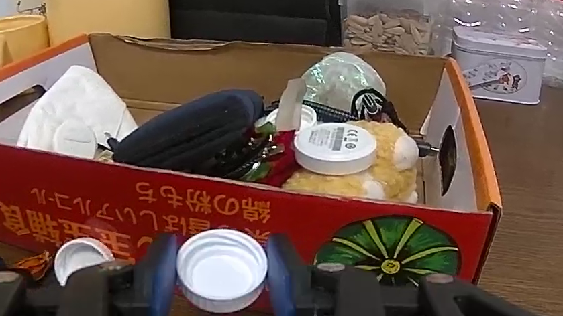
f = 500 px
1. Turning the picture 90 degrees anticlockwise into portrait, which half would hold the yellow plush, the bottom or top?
top
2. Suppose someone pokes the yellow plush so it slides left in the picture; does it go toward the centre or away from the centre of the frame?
toward the centre
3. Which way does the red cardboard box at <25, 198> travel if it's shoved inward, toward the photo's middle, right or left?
right
